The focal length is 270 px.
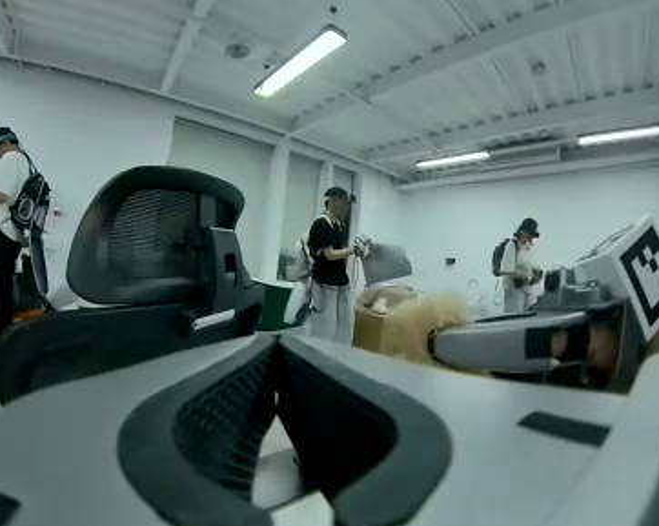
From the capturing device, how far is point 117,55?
1.85m

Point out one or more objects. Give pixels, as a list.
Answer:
- lid [304, 512]

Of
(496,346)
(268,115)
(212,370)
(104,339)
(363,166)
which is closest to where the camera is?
(212,370)

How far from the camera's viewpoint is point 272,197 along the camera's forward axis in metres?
3.88

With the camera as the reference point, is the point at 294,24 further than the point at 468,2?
Yes

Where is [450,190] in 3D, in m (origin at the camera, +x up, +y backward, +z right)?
(1.257, -4.879, 2.268)

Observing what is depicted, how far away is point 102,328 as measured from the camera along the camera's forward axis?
0.24 meters

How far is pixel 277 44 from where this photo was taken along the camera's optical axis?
1.99m

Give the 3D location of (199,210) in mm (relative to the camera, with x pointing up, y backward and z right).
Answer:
(73, -365, -189)

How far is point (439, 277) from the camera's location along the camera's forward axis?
5088mm

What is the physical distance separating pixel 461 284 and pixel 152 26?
563.0 centimetres

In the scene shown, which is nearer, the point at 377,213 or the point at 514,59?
the point at 514,59

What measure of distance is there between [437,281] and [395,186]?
1.98 metres

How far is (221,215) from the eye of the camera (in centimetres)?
43.9

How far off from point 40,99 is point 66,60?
54.4 centimetres

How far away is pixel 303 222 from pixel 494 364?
4.29 meters

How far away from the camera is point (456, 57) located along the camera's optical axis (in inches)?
74.81

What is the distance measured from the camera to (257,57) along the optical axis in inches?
84.88
